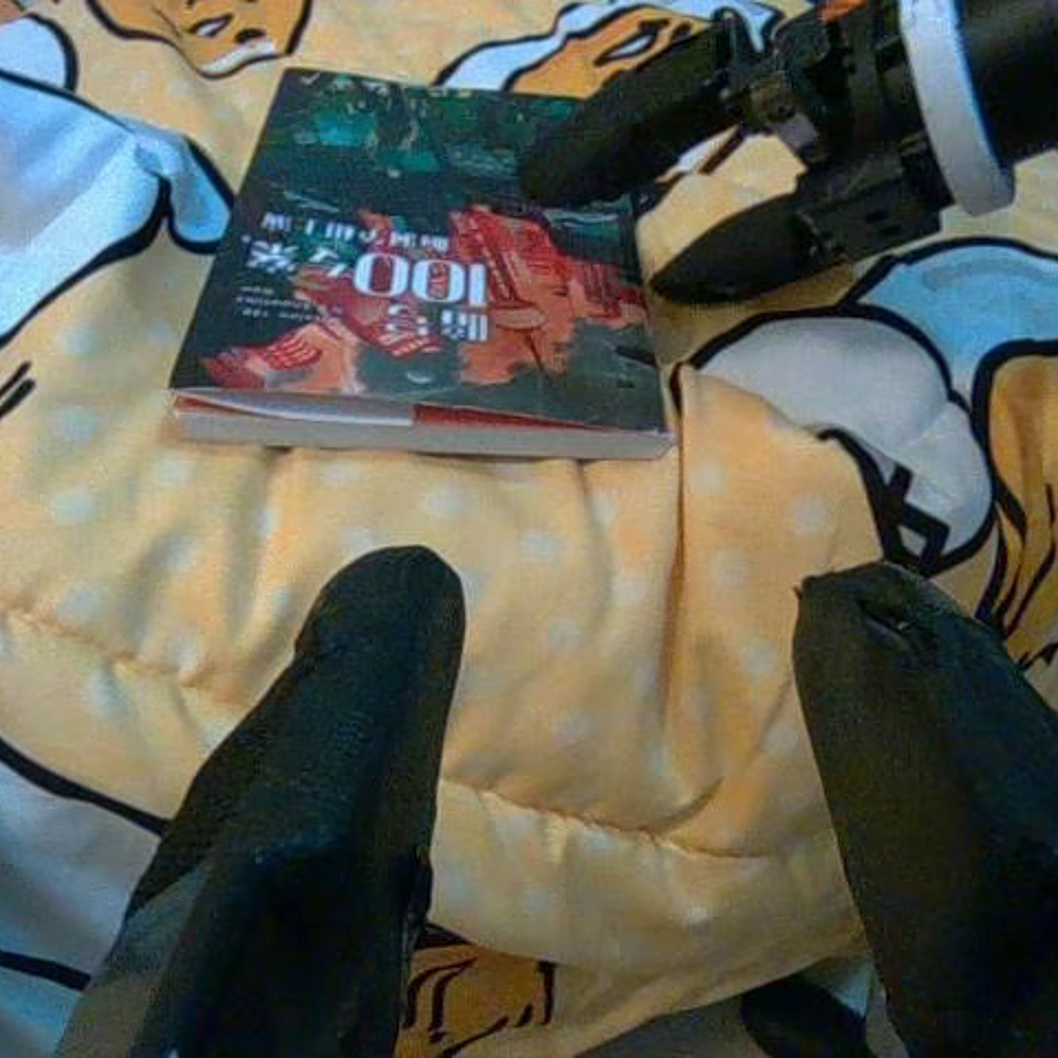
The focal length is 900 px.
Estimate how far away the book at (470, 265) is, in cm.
28.7
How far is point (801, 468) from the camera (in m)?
0.241
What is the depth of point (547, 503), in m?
0.251
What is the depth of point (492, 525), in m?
0.242
